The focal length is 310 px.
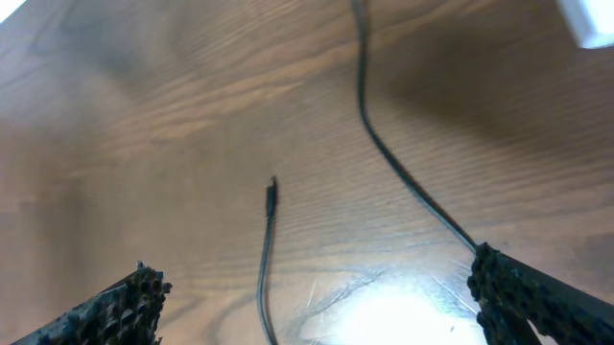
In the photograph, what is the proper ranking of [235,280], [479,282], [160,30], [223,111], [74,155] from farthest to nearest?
[74,155], [160,30], [223,111], [235,280], [479,282]

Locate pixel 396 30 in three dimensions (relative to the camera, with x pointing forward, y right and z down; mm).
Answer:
(263, 79, -120)

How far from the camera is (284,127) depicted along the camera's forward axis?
11.83 inches

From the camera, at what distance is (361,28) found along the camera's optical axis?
0.276 metres

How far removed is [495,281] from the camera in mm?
82

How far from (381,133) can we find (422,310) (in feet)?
0.471

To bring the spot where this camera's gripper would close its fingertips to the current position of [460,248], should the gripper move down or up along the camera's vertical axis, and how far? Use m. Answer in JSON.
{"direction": "down", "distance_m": 0.023}

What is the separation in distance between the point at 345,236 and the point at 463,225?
9.2 cm

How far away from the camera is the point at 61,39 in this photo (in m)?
0.471

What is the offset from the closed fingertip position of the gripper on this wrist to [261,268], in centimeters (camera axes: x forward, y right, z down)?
(20.5, -4.1, 5.9)

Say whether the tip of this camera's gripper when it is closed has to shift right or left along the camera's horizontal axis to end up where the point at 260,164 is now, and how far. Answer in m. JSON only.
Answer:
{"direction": "left", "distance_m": 0.043}

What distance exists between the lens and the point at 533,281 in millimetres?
70

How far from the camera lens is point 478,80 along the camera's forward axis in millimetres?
235

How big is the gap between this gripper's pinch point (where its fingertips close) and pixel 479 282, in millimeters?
52

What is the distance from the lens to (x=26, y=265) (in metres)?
0.468

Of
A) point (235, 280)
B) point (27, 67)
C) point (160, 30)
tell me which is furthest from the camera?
point (27, 67)

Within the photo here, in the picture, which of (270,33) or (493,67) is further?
(270,33)

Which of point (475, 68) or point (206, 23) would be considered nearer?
point (475, 68)

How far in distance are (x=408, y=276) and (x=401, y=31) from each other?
0.202 meters

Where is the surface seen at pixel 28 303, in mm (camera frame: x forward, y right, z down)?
(459, -411, 197)

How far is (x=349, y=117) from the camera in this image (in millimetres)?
275

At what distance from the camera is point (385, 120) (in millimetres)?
262

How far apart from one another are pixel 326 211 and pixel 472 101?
0.479 feet

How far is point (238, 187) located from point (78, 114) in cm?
30.0

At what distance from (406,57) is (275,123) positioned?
0.131 meters

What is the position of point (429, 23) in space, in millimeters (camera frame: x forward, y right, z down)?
(252, 102, -121)
